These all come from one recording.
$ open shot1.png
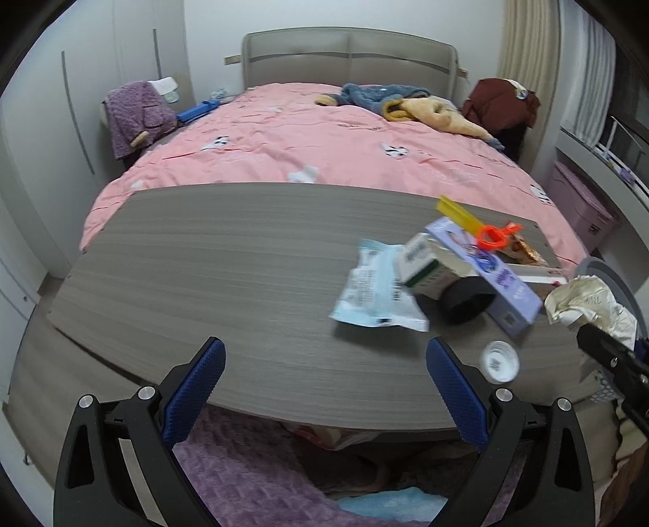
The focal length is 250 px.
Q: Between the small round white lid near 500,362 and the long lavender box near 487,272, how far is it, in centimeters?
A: about 8.8 cm
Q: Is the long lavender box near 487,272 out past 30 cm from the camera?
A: no
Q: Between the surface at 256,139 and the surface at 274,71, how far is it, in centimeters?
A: about 161.7 cm
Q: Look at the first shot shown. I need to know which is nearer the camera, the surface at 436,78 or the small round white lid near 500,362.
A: the small round white lid near 500,362
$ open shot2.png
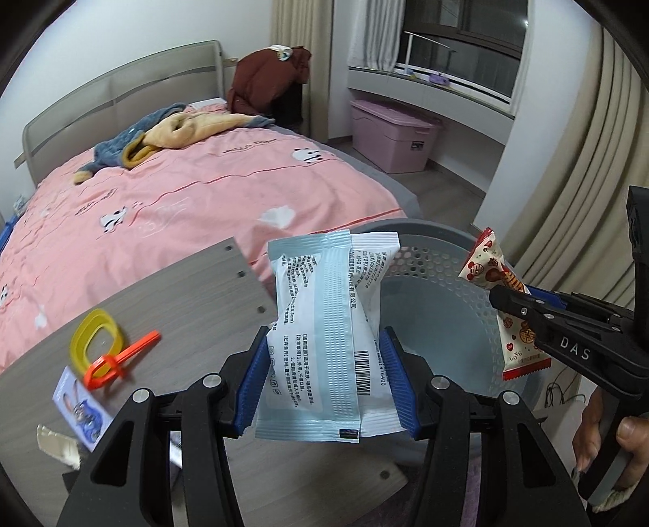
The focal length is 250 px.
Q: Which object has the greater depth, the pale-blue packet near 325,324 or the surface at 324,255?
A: the surface at 324,255
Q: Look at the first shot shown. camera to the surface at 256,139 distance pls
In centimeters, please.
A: about 66.9 cm
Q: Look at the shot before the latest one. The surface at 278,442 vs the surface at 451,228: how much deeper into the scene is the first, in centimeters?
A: about 7.0 cm
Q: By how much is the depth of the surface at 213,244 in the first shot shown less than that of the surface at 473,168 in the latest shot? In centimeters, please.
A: 130.5 cm
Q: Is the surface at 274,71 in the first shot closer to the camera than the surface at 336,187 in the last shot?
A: no
